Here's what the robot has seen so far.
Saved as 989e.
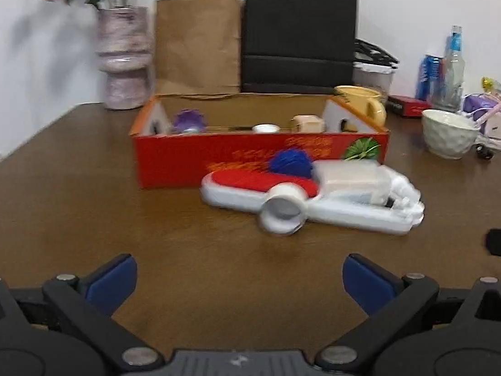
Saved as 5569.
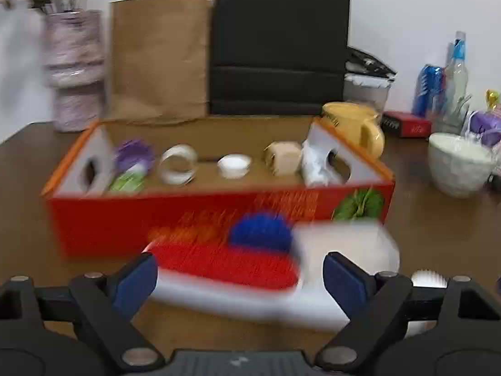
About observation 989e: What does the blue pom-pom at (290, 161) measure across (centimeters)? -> 3.4 cm
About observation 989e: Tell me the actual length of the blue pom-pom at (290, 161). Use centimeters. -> It measures roughly 4.9 cm.
